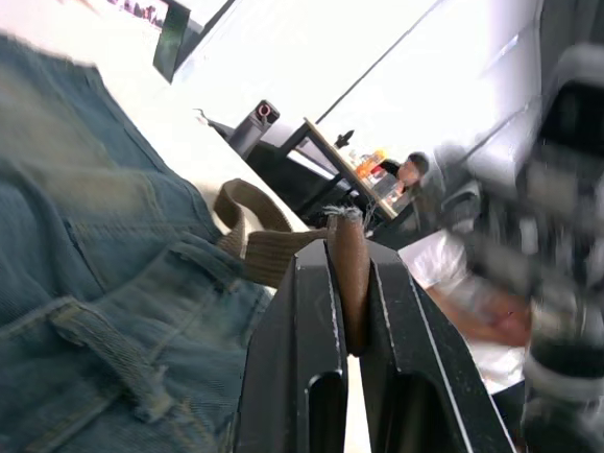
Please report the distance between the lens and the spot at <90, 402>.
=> 6.7 inches
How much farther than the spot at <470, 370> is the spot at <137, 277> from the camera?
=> 7.7 inches
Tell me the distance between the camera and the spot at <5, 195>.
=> 8.7 inches
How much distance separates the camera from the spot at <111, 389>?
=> 7.0 inches
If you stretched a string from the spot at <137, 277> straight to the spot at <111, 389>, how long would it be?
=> 3.6 inches
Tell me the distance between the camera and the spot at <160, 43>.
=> 37.2 inches
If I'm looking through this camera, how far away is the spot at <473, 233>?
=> 7.7 inches
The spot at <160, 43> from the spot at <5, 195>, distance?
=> 33.2 inches
